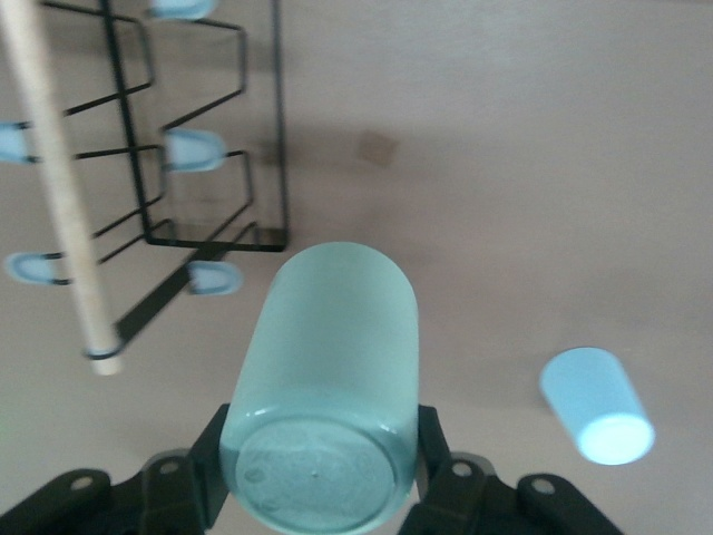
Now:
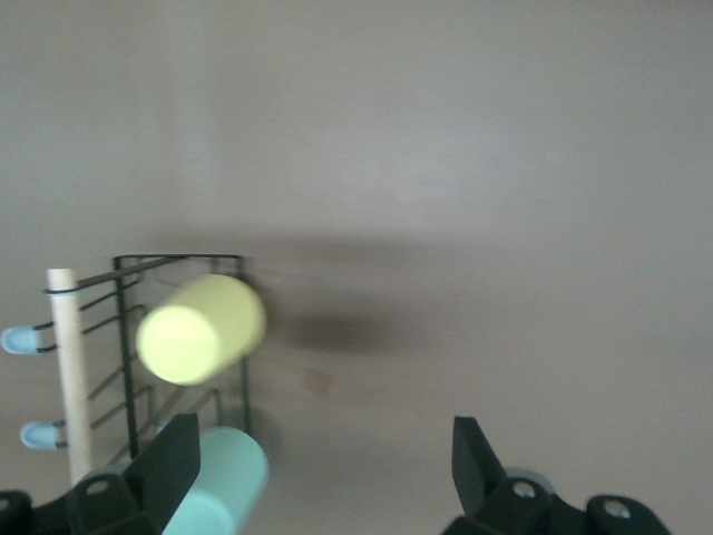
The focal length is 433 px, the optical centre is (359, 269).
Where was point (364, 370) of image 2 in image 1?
[444, 135]
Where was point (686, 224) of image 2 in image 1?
out of view
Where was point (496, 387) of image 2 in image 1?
[617, 165]
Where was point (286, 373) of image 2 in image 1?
[339, 136]
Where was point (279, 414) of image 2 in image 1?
[326, 192]
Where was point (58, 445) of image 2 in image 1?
[28, 159]
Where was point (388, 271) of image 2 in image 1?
out of view
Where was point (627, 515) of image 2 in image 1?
on the gripper
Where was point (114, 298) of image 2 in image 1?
[99, 15]
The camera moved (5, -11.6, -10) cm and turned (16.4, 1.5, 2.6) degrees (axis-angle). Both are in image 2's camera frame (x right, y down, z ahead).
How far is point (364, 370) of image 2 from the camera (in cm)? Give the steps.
Match in image 1: (444, 135)
Lens distortion: small
Without the rotation = (444, 135) rotated by (-16.4, -1.5, -2.6) degrees = (426, 260)
Parallax in y = 260 - 370 = -110 px
Pixels from centre = 260 - 269 = -9 px
Depth = (focal length * move down - pixels from centre * move ahead) / parallax = (433 * (-11.6) - (-9) * (-10)) / (-110) = (-5022.8 - 90) / (-110) = -5112.8 / (-110) = 46.5 cm
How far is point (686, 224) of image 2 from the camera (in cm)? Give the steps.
Match in image 1: out of view, so can't triangulate
Depth by eye ~ 42.3 cm
